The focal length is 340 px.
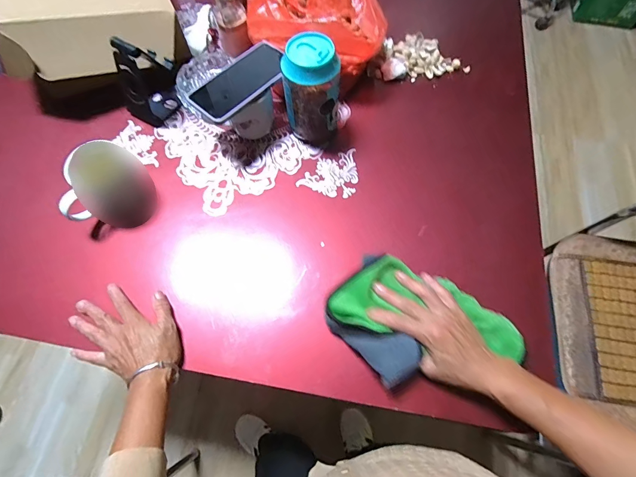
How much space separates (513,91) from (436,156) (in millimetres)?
189

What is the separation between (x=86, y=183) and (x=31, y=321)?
195 mm

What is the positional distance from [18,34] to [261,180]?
1.346ft

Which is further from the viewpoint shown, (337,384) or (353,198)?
(353,198)

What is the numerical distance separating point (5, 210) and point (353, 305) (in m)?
0.551

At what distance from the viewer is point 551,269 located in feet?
2.715

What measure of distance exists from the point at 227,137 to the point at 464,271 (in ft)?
1.434

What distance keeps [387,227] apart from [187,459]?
102.7 centimetres

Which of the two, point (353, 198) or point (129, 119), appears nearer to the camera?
point (353, 198)

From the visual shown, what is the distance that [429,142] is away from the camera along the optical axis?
1.875ft

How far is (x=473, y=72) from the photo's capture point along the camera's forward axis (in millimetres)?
634

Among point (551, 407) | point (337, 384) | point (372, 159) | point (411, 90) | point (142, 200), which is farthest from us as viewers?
point (411, 90)

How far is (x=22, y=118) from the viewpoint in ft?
1.989

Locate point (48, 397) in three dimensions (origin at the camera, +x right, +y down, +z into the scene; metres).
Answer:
(-0.902, 0.531, 1.145)

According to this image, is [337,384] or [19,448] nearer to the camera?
[337,384]

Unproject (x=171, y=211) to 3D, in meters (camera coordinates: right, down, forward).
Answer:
(-0.227, -0.042, 0.529)

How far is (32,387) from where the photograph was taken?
116.0 cm

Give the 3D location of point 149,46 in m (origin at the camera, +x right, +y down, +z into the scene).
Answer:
(-0.285, -0.325, 0.579)

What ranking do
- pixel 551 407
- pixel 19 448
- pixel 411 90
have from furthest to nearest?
pixel 19 448
pixel 411 90
pixel 551 407

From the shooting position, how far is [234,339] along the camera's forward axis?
1.469 feet

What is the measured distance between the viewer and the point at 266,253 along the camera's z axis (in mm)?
501

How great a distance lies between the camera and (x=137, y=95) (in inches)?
22.08

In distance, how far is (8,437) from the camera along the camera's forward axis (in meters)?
1.097
